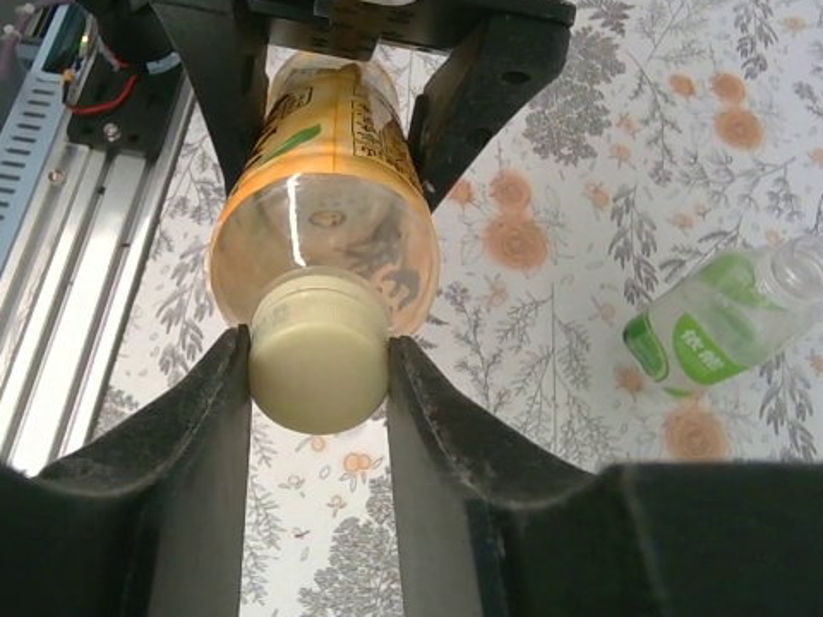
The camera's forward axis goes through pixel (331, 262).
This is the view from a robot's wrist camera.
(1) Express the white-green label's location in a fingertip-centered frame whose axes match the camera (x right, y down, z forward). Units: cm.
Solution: (20.7, 1.1, 20.1)
